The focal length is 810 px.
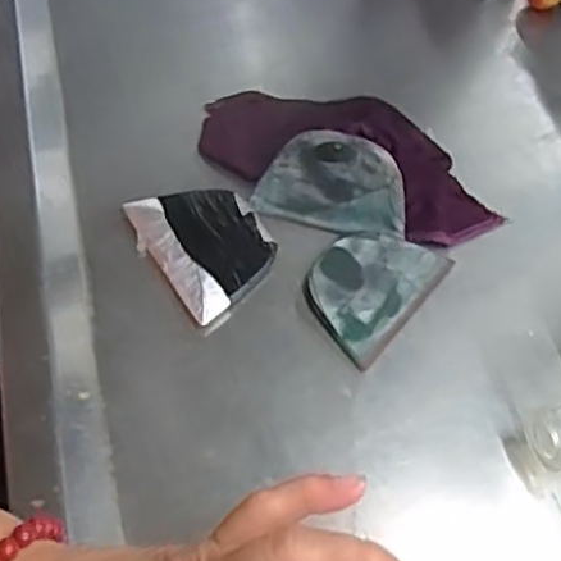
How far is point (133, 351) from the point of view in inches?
16.25

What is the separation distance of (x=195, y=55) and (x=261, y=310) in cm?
22.8

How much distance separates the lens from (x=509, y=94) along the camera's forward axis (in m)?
0.529

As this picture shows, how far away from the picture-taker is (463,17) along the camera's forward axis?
0.580 meters

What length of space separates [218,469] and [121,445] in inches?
1.79

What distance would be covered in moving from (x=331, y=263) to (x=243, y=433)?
0.102 meters

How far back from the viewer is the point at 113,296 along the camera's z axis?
0.434 m

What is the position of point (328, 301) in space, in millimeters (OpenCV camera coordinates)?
(26, 10, 419)

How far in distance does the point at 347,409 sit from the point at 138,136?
27.6 cm

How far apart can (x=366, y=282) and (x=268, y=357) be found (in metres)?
0.066

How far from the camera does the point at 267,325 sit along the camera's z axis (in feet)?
1.393

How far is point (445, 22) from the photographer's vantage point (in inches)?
22.73

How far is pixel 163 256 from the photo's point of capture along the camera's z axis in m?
0.438

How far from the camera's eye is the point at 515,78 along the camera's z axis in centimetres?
54.1

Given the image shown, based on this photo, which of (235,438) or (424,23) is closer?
(235,438)

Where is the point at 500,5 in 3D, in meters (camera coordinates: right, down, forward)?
(0.165, -0.207, 0.588)

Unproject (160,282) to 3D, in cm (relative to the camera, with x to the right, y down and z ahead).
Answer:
(-6.2, 0.0, 43.7)

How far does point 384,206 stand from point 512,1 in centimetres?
25.0

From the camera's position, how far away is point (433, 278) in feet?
1.438
